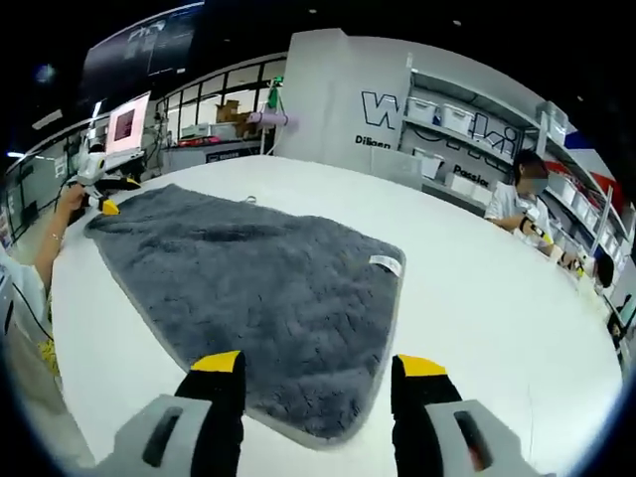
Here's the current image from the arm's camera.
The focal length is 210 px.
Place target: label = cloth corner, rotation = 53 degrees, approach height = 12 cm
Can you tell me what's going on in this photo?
A gray cloth lies spread on a white table between two yellow-tipped gripper fingers, while people work with similar devices around the table in a bright room.

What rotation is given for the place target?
53 degrees

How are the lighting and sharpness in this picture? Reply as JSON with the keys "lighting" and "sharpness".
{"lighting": "bright indoor light with a dark ceiling", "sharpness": "somewhat soft"}

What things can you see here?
A gray cloth with a white tag, a white table, yellow-tipped gripper fingers, shelves with white bins, wall lettering, a screen and people.

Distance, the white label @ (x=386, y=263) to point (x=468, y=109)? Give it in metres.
2.947

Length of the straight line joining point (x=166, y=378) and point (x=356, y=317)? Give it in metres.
0.196

